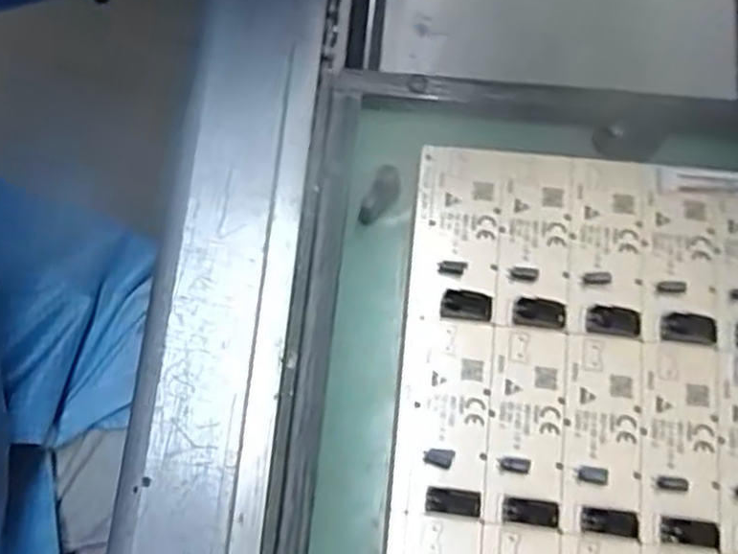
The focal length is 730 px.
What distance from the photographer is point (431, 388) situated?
9.80 inches

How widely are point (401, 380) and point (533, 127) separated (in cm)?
10.6

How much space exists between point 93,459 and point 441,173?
30.0 centimetres

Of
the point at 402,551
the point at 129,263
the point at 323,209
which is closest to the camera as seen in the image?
the point at 402,551

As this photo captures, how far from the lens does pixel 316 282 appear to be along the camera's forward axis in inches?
9.79

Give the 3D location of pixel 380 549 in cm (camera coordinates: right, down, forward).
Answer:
(0.3, 8.8, 23.2)

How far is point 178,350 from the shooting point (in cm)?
23.7

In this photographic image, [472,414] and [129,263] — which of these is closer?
[472,414]

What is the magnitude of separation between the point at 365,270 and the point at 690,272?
0.110 m

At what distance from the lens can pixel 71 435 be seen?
421 millimetres

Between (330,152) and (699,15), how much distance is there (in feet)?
0.943

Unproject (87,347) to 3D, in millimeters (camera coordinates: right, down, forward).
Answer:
(-183, 46, 449)

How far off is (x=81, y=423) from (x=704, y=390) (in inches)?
13.31

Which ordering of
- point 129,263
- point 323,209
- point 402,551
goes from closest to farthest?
point 402,551
point 323,209
point 129,263

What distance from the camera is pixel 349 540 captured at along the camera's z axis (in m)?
0.232

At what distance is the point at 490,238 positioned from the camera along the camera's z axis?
10.52 inches

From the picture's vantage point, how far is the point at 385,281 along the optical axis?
0.858 ft

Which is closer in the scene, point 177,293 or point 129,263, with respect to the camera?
point 177,293

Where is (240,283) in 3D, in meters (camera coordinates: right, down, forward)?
(-0.045, 0.003, 0.246)

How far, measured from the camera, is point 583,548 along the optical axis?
0.236 m

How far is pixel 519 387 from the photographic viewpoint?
0.251m

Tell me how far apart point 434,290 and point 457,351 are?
2.2cm
